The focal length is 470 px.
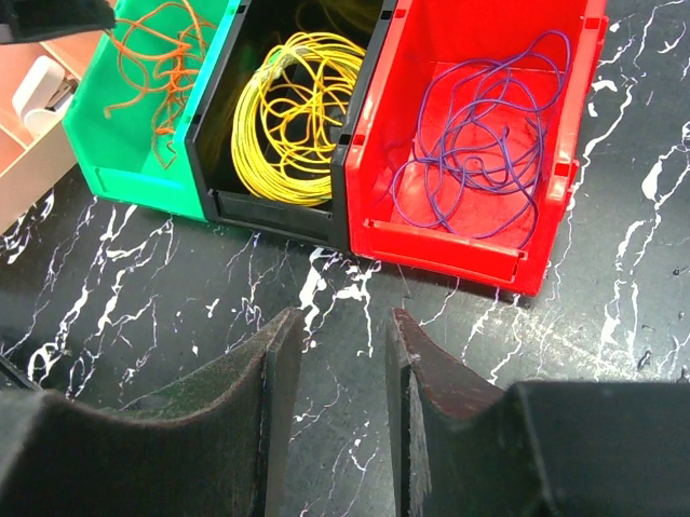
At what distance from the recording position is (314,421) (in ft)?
1.046

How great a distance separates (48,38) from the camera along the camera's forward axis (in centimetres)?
29.7

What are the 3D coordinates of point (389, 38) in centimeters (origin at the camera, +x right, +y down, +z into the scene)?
(2.7, -13.6, 28.7)

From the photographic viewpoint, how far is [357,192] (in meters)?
0.280

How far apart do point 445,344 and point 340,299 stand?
0.081 metres

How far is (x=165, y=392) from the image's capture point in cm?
8.3

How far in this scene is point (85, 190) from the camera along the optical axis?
0.454 m

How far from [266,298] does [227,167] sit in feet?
0.332

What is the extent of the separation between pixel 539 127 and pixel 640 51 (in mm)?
92

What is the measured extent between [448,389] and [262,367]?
0.132 feet

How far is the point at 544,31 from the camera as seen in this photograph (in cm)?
29.2

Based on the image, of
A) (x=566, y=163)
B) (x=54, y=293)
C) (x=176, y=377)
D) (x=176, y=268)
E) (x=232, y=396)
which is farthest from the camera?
(x=54, y=293)

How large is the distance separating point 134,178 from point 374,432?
264mm

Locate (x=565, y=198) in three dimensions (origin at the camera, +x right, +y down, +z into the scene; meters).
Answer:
(0.111, -0.030, 0.230)

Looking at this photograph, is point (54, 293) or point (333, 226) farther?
point (54, 293)

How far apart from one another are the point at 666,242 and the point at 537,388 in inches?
12.00

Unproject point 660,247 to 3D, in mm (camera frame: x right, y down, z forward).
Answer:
(194, -7, 277)

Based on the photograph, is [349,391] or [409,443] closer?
[409,443]

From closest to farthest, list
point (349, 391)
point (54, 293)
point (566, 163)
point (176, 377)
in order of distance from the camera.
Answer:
point (566, 163) < point (349, 391) < point (176, 377) < point (54, 293)

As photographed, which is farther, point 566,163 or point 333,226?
point 333,226

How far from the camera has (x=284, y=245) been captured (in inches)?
14.36

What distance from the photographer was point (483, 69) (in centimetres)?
34.4

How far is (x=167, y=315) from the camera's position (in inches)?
15.05
